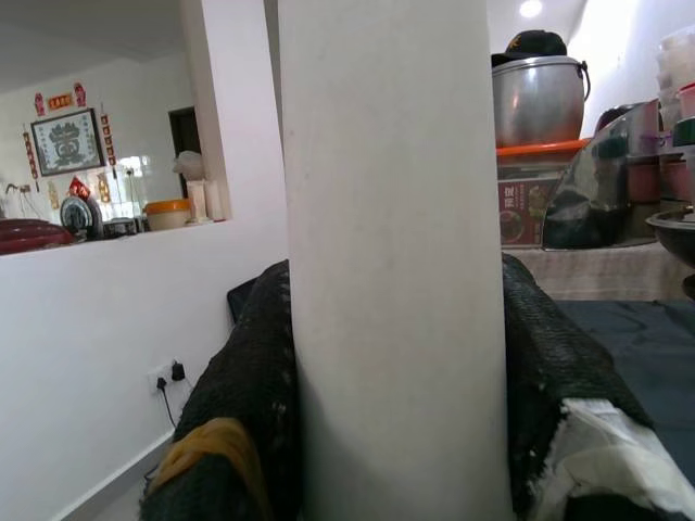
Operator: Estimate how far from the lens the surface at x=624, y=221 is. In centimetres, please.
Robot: 108.0 cm
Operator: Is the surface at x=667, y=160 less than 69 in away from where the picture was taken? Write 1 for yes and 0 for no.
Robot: 1
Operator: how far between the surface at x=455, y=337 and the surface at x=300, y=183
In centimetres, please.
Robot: 3.1 cm
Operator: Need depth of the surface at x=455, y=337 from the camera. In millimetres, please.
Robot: 59 mm
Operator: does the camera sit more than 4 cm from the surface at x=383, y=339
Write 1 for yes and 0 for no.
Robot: 1
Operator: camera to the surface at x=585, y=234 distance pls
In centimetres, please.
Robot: 107.7 cm
